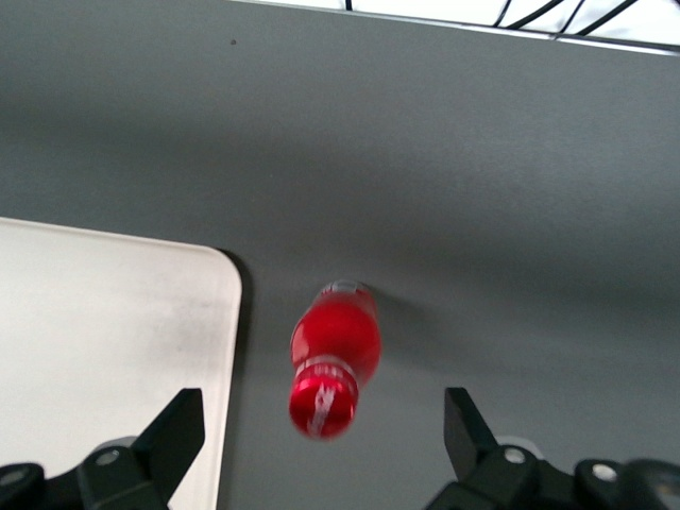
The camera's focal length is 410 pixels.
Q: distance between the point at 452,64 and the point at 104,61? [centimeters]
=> about 27.9 cm
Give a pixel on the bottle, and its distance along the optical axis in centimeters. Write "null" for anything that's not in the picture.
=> 332,356, 17.7 cm
